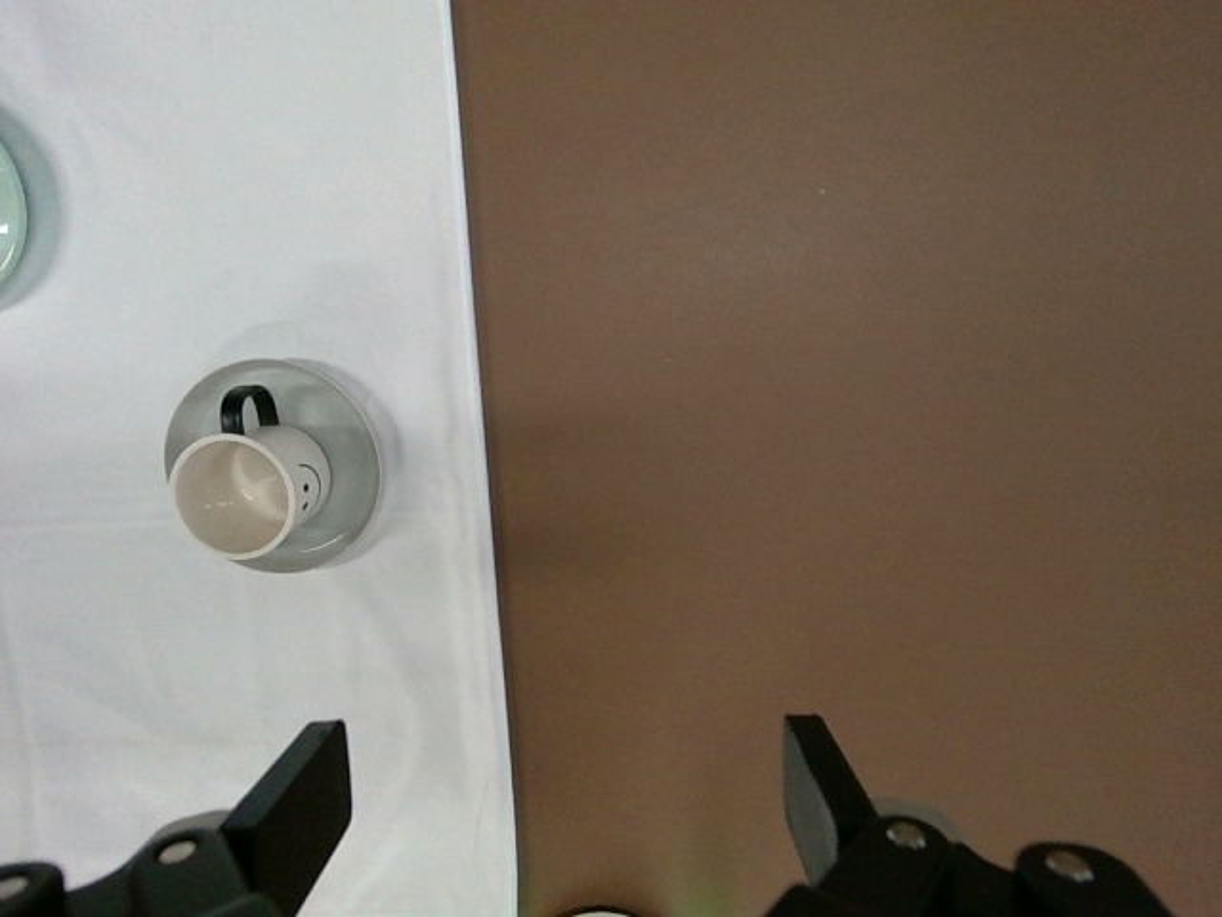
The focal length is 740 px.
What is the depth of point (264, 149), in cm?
58.8
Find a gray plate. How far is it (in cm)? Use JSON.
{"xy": [312, 405], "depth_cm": 62.1}
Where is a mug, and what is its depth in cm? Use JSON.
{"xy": [243, 486], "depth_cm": 63.5}
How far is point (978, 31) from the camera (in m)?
0.558
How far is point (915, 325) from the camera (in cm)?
60.2
